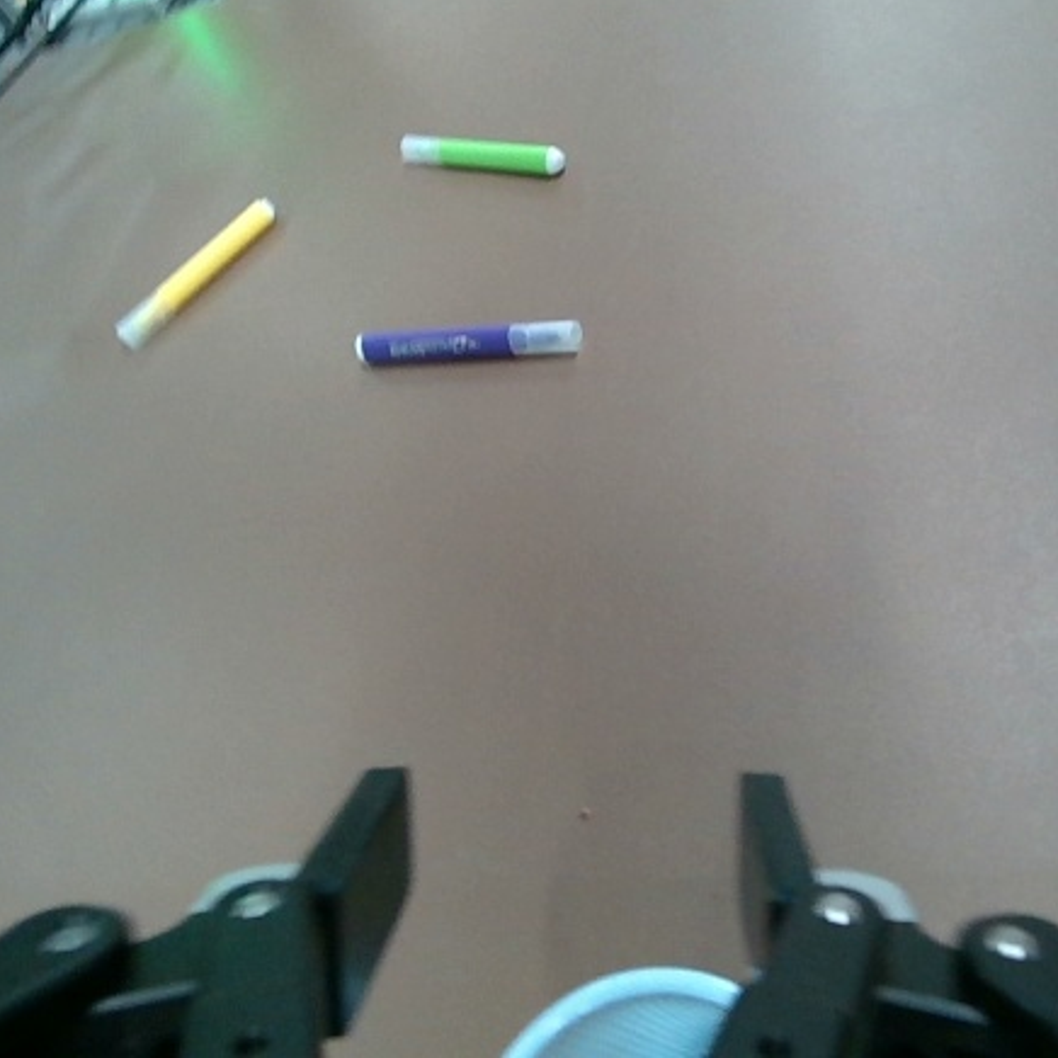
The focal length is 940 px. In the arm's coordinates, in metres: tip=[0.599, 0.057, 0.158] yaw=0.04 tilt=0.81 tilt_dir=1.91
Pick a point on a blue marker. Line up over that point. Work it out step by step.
Blue marker: pixel (508, 340)
Going straight down, the gripper lands at: (760, 971)
Error right in the picture ≈ -0.102 m
Error up in the picture ≈ 0.295 m
Picture right, in the arm's axes = (cos(yaw), sin(yaw)) = (cos(0.04), sin(0.04)) = (0.999, 0.040)
Picture up, in the arm's axes = (-sin(yaw), cos(yaw)) = (-0.040, 0.999)
Move = error right * picture right + error up * picture up = -0.102 * (0.999, 0.040) + 0.295 * (-0.040, 0.999) = (-0.114, 0.291) m
Target = tip + move = (0.599, 0.057) + (-0.114, 0.291) = (0.485, 0.348) m
Length of the move = sqrt((-0.114)^2 + 0.291^2) = 0.313 m
Lined up already (within 0.02 m)? 0.313 >= 0.02, so no
